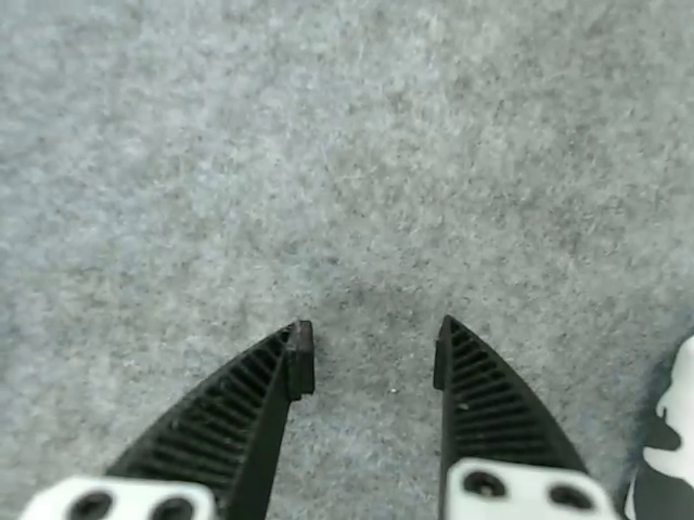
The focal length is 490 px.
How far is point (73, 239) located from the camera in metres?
0.122

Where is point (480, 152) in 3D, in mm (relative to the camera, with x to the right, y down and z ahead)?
(37, -27, 127)

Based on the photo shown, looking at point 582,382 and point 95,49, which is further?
point 582,382

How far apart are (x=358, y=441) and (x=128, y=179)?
0.091m

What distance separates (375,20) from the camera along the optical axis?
12.0 centimetres

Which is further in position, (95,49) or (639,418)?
(639,418)

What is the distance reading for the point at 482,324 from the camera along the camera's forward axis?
134 millimetres

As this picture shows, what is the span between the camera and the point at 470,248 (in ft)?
0.428

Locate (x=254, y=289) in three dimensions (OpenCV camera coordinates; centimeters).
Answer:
(-2.1, 0.9, 12.7)

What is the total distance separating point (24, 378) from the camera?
0.410 ft

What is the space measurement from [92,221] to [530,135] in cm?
11.2

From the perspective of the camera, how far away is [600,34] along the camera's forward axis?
0.126m

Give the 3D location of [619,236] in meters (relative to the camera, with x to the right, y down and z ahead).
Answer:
(0.077, -0.005, 0.134)

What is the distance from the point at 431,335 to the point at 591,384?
0.049 metres

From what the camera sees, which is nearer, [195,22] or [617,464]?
[195,22]

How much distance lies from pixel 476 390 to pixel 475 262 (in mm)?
42

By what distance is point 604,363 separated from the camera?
13.9 centimetres

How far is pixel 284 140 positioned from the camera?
0.122m

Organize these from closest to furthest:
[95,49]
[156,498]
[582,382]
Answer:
[156,498] → [95,49] → [582,382]

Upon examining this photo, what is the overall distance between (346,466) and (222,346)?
4.8 cm

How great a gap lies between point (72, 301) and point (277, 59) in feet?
0.257

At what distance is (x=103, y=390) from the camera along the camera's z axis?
0.417ft

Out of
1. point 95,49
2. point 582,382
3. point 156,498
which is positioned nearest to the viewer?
point 156,498
